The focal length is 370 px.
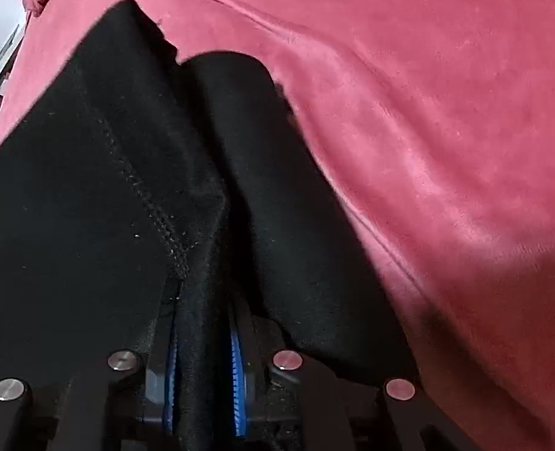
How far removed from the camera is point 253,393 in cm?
7.3

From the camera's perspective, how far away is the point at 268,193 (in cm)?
12.4

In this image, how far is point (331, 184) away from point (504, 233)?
0.215ft

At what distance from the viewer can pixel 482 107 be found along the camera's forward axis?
4.28 inches

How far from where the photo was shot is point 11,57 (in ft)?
4.081

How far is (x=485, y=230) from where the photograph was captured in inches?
3.96

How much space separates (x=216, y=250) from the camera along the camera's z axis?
0.111 metres

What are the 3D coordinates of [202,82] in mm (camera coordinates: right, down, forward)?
(-31, -62, 150)

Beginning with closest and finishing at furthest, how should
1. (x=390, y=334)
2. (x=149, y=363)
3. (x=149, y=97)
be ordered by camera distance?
(x=149, y=363)
(x=390, y=334)
(x=149, y=97)

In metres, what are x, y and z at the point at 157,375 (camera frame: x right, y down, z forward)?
(-0.025, 0.034, 0.074)

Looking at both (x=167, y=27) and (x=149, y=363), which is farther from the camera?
(x=167, y=27)

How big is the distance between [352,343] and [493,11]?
133 millimetres

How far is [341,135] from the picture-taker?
13.7 centimetres

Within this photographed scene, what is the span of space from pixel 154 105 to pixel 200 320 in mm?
92

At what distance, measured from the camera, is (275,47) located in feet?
0.557

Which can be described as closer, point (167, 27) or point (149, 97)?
point (149, 97)

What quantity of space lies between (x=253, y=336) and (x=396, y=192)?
0.219 feet

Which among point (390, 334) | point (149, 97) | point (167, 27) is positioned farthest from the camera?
point (167, 27)

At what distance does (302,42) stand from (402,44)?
5.2 centimetres

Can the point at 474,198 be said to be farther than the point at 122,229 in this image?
No

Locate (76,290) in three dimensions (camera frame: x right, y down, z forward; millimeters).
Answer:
(-88, 31, 146)

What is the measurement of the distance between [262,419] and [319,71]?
0.136 m

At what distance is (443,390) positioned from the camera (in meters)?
0.095
